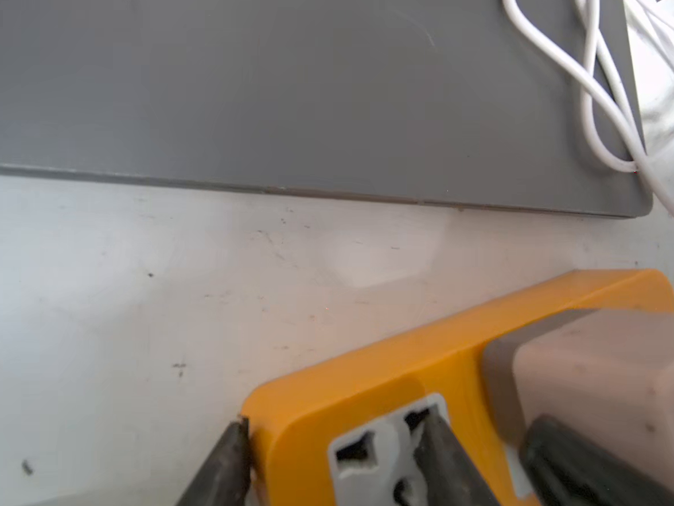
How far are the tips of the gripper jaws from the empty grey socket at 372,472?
13 mm

